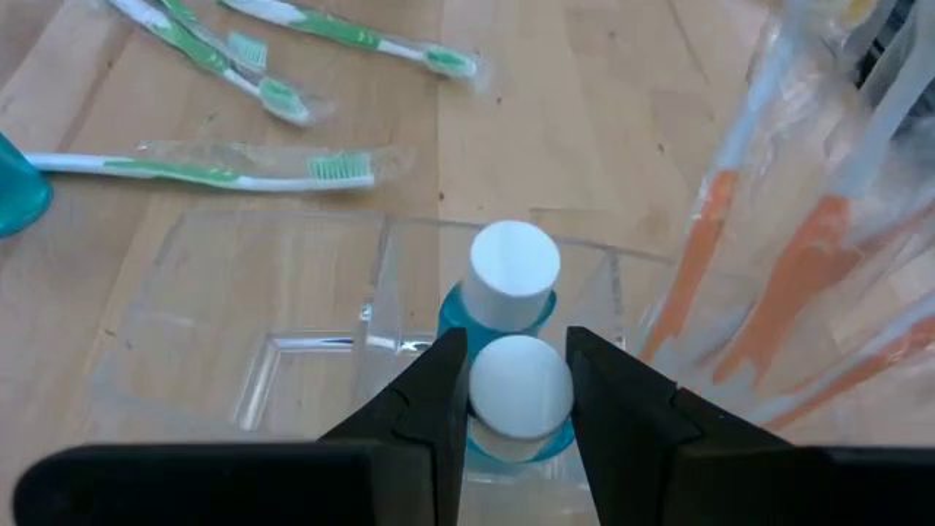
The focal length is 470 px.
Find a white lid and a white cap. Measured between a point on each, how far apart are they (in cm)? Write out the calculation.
White lid: at (520, 393), depth ~ 9.7 cm
White cap: at (512, 276), depth ~ 11.4 cm
Gap in the image plane ~ 2.4 cm
Depth gap = 11.4 - 9.7 = 1.7 cm
Distance = sqrt(gap in the image plane**2 + depth gap**2) = sqrt(2.4**2 + 1.7**2) = 2.9 cm
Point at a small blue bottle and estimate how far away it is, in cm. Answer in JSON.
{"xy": [24, 187], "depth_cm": 20.5}
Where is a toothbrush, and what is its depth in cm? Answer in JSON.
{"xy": [446, 60], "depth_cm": 28.7}
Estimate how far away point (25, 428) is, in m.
0.168
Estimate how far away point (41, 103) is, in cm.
24.8
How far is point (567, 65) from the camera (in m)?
0.315
